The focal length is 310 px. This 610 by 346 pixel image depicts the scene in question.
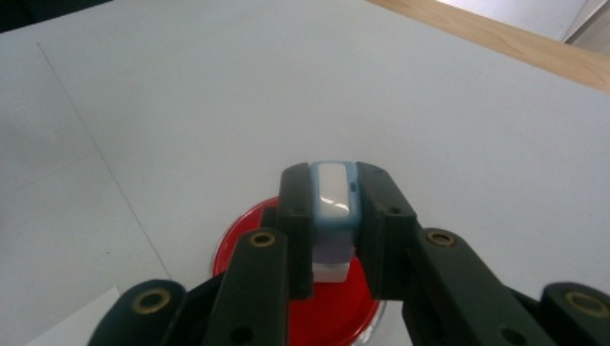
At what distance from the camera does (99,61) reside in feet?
0.928

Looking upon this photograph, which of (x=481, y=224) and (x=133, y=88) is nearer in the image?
(x=481, y=224)

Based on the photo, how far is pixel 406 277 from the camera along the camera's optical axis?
76 millimetres

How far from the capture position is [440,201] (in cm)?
17.3

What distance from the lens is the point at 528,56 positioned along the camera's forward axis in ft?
0.954

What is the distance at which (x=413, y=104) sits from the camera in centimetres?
22.6

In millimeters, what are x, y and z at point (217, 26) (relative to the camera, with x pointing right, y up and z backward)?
(-87, 147, -315)

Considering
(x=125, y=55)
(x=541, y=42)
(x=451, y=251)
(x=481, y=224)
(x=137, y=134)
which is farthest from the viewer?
(x=541, y=42)

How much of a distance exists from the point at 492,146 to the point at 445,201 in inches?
2.27

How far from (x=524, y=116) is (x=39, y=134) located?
1.123ft

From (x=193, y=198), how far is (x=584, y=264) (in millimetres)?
203

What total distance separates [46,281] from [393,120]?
0.219 metres

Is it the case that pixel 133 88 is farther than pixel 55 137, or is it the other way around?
pixel 133 88

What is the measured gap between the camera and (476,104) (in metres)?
0.224

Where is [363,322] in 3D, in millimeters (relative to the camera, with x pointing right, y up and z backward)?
(23, -58, -122)

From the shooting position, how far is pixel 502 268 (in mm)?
148

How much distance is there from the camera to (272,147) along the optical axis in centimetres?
20.5

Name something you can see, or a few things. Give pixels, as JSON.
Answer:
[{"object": "red dish", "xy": [235, 235]}]
